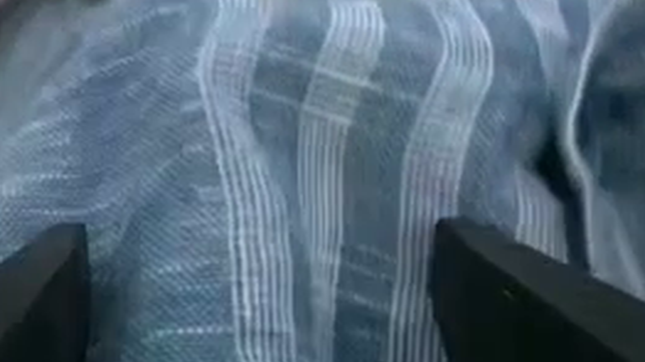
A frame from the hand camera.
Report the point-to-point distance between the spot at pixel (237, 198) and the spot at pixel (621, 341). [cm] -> 4 cm.
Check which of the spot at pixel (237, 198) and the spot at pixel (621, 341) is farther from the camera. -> The spot at pixel (237, 198).
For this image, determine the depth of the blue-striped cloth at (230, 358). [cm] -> 9 cm.
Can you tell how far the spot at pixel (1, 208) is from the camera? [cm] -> 10 cm.
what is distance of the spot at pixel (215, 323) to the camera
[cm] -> 9 cm.
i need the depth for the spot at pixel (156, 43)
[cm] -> 11 cm.
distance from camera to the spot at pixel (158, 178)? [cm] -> 10 cm.
